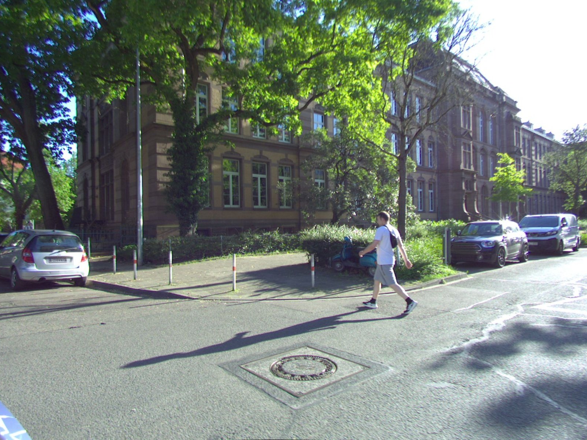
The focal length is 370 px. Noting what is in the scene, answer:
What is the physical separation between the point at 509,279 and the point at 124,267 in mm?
11944

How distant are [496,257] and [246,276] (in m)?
8.26

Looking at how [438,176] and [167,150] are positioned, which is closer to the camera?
[167,150]

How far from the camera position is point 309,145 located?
88.3 ft

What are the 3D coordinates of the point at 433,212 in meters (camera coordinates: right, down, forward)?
(14.60, -0.78, 39.02)

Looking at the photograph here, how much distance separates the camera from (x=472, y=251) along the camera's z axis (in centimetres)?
1240

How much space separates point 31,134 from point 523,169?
28.8 metres

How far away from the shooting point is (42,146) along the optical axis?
22213 millimetres

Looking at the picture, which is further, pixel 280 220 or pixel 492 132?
pixel 492 132

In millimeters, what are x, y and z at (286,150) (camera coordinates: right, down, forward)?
(-504, -4692, 25489)

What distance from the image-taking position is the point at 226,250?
14.8m

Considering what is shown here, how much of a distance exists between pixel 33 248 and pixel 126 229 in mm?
10231

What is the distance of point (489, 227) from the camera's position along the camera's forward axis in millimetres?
15093

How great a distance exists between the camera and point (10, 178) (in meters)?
30.0

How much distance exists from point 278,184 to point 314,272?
13.5 m

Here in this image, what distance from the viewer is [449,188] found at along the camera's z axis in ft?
129

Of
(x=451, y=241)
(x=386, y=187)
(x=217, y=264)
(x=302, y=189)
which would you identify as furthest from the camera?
(x=302, y=189)

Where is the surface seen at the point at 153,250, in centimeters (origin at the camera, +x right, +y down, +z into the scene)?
(-519, 111, 1329)

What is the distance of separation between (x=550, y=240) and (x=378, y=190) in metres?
10.6

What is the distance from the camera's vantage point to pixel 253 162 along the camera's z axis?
2516 cm

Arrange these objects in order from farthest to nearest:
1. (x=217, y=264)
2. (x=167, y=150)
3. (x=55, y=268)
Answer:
(x=167, y=150), (x=217, y=264), (x=55, y=268)

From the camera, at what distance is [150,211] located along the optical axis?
19.7m

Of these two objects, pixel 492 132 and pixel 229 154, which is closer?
pixel 229 154
